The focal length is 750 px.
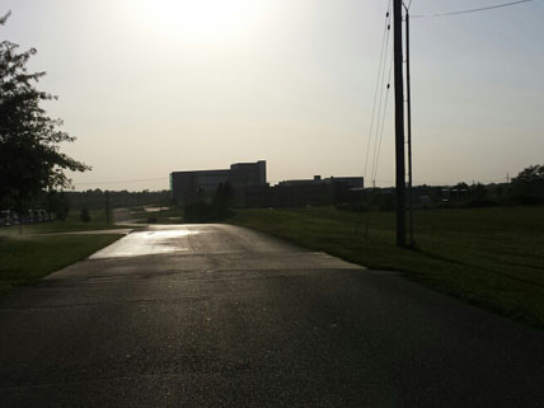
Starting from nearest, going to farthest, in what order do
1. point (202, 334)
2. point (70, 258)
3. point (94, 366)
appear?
point (94, 366) < point (202, 334) < point (70, 258)

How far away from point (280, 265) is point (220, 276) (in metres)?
3.09

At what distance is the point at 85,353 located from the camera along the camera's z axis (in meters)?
8.64

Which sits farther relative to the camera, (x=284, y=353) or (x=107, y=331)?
(x=107, y=331)

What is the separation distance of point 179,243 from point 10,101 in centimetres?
1056

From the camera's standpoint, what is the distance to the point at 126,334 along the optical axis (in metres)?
9.84

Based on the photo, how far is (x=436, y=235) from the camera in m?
46.5

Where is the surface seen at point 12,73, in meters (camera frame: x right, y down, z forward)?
(-8.99, -4.53, 26.20)

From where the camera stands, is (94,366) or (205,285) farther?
(205,285)

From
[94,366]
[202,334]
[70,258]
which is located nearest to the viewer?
[94,366]

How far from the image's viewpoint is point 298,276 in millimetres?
16963

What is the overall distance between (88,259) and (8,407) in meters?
18.8

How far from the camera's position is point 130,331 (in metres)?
10.1

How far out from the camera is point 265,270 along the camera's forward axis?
1889cm

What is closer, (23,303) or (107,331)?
(107,331)

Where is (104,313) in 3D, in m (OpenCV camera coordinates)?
(-2.65, 1.74, 11.96)

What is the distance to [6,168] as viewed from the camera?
25.2 meters

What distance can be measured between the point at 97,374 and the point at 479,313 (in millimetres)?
6073

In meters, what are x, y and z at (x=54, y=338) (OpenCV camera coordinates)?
(-2.81, 1.74, 9.76)

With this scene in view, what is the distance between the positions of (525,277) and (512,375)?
38.5 ft

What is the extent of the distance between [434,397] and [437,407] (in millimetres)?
325

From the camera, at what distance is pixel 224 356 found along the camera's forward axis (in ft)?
27.2

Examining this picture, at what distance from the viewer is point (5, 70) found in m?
26.0
